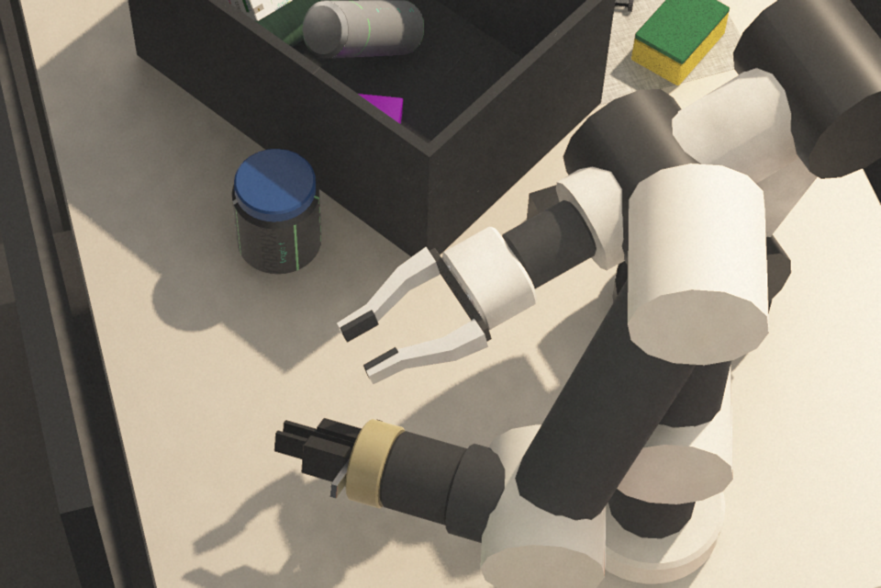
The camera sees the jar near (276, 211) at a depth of 1.8 metres.
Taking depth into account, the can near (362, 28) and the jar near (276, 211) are 0.2 metres apart.
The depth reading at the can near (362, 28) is 1.9 metres.
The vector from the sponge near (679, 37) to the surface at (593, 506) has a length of 0.6 metres.
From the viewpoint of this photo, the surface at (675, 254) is 1.4 metres away.
